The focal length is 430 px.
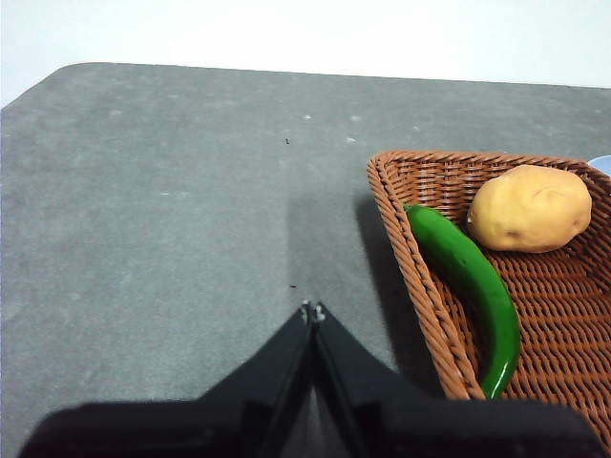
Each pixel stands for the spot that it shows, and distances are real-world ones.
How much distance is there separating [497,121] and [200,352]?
0.527 meters

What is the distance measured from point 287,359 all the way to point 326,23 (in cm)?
70.1

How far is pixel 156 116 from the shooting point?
0.534 metres

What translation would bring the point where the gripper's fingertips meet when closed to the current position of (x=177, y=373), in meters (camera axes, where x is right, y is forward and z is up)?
(-0.076, 0.119, -0.051)

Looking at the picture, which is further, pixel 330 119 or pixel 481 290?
pixel 330 119

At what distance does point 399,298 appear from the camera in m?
0.304

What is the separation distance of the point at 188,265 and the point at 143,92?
38.5cm

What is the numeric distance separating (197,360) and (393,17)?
2.106 ft

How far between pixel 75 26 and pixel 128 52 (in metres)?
0.082

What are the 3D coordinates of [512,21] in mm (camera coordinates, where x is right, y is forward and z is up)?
(327, 715, 342)

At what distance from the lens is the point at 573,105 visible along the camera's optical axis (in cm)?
69.0

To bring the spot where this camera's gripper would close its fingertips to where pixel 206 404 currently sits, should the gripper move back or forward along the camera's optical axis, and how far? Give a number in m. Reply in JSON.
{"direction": "back", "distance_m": 0.066}

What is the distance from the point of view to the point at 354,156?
19.07 inches

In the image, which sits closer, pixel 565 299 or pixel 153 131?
pixel 565 299

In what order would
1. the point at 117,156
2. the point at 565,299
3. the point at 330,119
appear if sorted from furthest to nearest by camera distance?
the point at 330,119 > the point at 117,156 > the point at 565,299

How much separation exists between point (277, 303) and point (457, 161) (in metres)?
0.189

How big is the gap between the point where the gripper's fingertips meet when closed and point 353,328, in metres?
0.161

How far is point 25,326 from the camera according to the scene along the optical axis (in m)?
0.260

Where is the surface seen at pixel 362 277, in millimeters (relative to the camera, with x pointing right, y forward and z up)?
(37, 320, -35)

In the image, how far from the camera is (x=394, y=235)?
10.23 inches

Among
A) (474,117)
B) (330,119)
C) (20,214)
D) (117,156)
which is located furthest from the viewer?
(474,117)

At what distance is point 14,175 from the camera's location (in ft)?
1.305

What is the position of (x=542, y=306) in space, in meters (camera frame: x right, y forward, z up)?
(0.153, 0.289, -0.051)

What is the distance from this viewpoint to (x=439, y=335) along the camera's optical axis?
0.196m

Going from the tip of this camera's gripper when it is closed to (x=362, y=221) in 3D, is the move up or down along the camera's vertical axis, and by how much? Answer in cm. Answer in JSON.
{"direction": "up", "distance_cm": 3.6}

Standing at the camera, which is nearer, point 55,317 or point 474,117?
point 55,317

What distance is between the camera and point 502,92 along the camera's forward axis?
72.1cm
